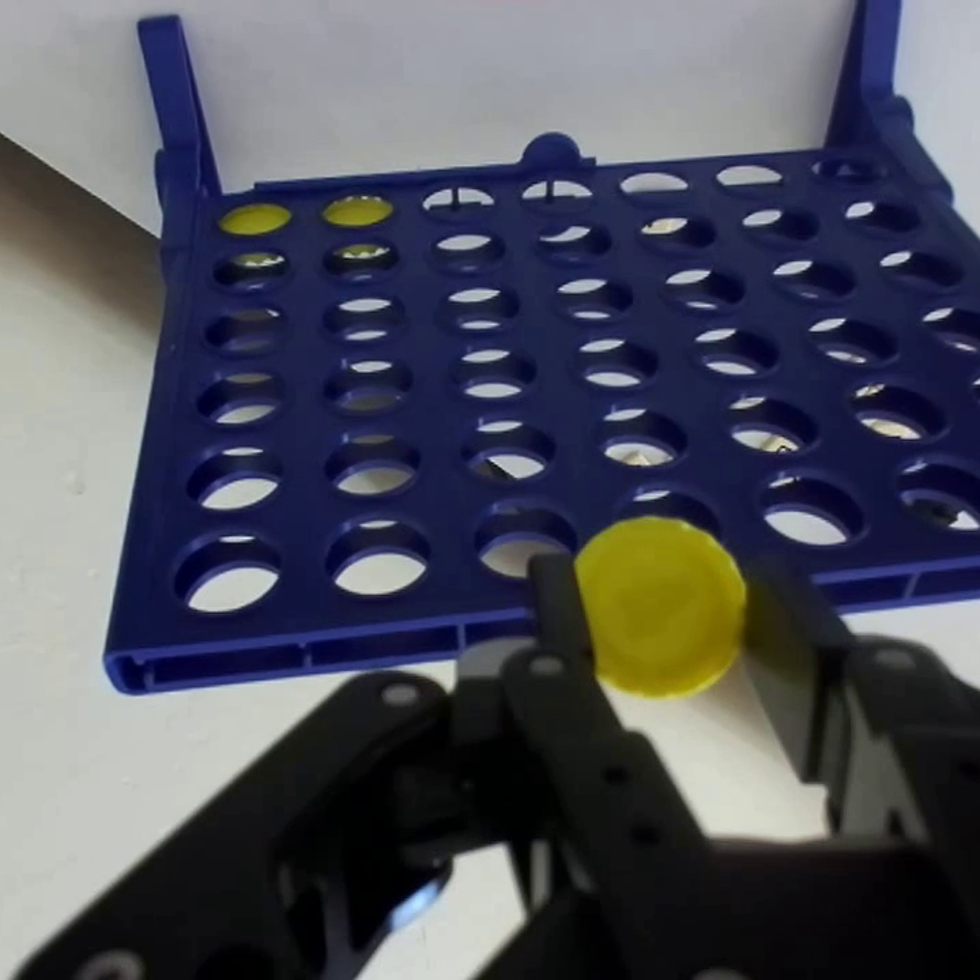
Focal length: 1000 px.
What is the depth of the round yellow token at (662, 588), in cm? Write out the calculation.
Real span ~ 3.0 cm
Edges: (648, 517), (684, 695)
Apparent span = sqrt((684 - 648)**2 + (695 - 517)**2) = 182 px
Distance from the camera = focal length * real span / apparent span = 1000 * 3.0 / 182 = 16.5 cm
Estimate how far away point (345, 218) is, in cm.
32.7
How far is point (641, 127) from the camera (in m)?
0.41
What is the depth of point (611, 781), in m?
0.10
